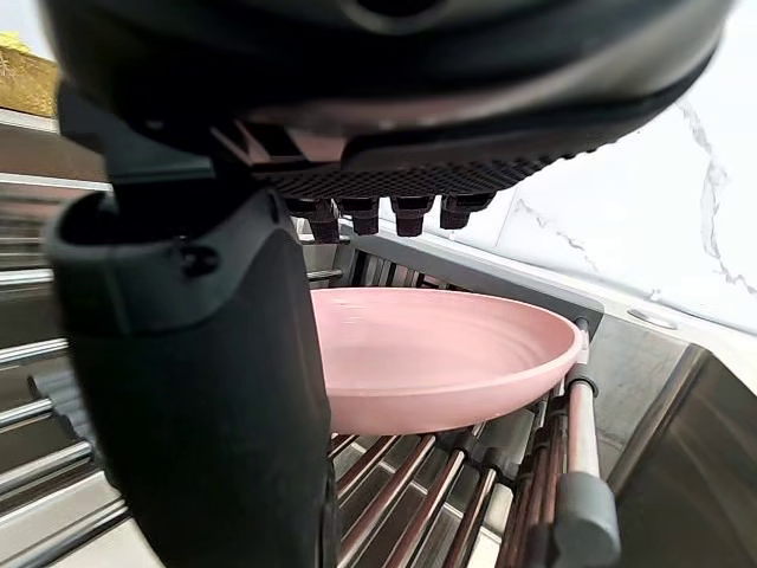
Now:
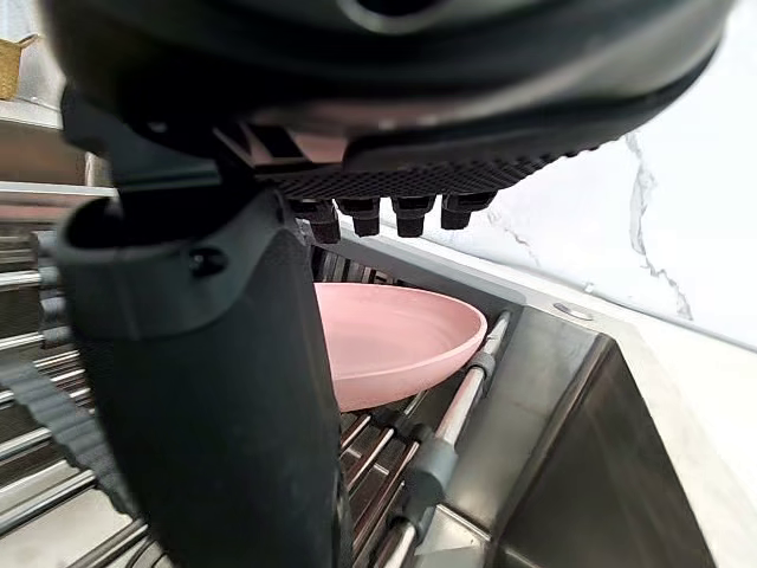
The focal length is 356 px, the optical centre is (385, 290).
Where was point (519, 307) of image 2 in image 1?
[598, 314]
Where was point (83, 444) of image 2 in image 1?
hidden
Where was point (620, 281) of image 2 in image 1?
[691, 287]
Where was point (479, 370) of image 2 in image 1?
[586, 386]
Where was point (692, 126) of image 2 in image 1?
out of view
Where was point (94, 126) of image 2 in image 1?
on the gripper
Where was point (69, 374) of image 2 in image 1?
hidden
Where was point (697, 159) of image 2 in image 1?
out of view
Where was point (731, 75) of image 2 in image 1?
out of view
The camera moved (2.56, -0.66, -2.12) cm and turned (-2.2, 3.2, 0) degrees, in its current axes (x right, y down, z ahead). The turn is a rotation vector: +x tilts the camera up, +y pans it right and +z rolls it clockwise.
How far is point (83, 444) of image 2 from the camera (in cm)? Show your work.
Match in image 1: hidden, so can't triangulate
Depth by eye ≈ 16.9 cm
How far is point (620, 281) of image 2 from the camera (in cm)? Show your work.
Match in image 1: (691, 287)
Lens distortion: small
Without the rotation = (691, 287) rotated by (2.2, -3.2, 0) degrees = (658, 274)
Parallax in x = 658 - 620 = 38 px
Pixels from centre = 658 - 385 = 273 px
Depth = (focal length × move right - pixels from centre × move ahead) / parallax = (356 × 2.56 - 273 × (-2.12)) / 38 = (911.36 - (-578.76)) / 38 = 1490.12 / 38 = 39.2 cm
